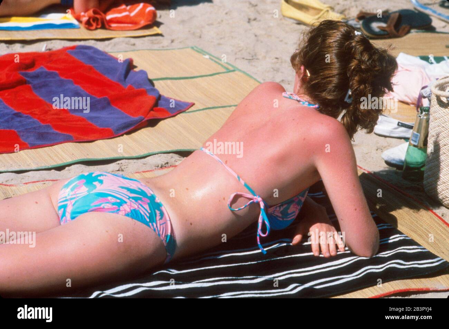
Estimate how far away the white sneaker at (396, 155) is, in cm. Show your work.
Edge pixels: (400, 144), (400, 169)
True size across the view ≈ 16.8 cm
Size in the image = 169 − 144 = 25 px
Focal length ≈ 500 px
Depth = focal length × true size ÷ size in the image = 500 × 16.8 ÷ 25 = 336.0 cm
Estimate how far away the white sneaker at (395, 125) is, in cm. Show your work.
Edge pixels: (376, 124), (411, 133)
True size across the view ≈ 26.3 cm
Size in the image = √((411 − 376)² + (133 − 124)²) = 36 px
Depth = focal length × true size ÷ size in the image = 500 × 26.3 ÷ 36 = 365.3 cm
